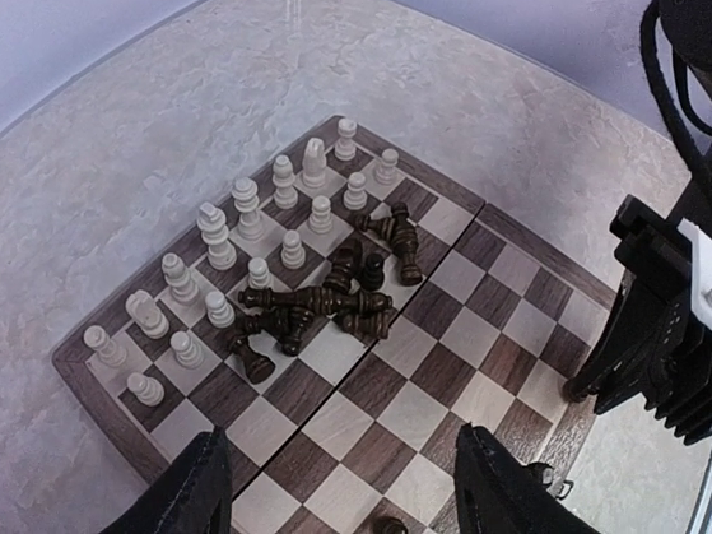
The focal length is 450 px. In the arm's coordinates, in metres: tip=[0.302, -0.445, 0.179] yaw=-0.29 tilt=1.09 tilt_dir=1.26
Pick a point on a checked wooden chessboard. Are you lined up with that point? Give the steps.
Checked wooden chessboard: at (341, 439)
Where the gripper would land if lowered straight down: (329, 487)
Error right in the image ≈ 0.007 m
Error up in the image ≈ 0.026 m
Image right, in the arm's axes = (cos(yaw), sin(yaw)) = (cos(-0.29), sin(-0.29)) = (0.958, -0.286)
Image up, in the arm's axes = (-sin(yaw), cos(yaw)) = (0.286, 0.958)
Move = error right * image right + error up * image up = 0.007 * (0.958, -0.286) + 0.026 * (0.286, 0.958) = (0.014, 0.023) m
Goal = tip + move = (0.302, -0.445) + (0.014, 0.023) = (0.316, -0.422) m
Distance to move = sqrt(0.014^2 + 0.023^2) = 0.027 m
Lined up (within 0.02 m)? 0.027 >= 0.02, so no
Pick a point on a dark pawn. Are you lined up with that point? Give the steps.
Dark pawn: at (373, 278)
Where the gripper would land if lowered straight down: (329, 487)
Error right in the image ≈ 0.027 m
Error up in the image ≈ 0.120 m
Image right, in the arm's axes = (cos(yaw), sin(yaw)) = (cos(-0.29), sin(-0.29)) = (0.958, -0.286)
Image up, in the arm's axes = (-sin(yaw), cos(yaw)) = (0.286, 0.958)
Move = error right * image right + error up * image up = 0.027 * (0.958, -0.286) + 0.120 * (0.286, 0.958) = (0.060, 0.107) m
Goal = tip + move = (0.302, -0.445) + (0.060, 0.107) = (0.362, -0.338) m
Distance to move = sqrt(0.060^2 + 0.107^2) = 0.123 m
Lined up (within 0.02 m)? 0.123 >= 0.02, so no
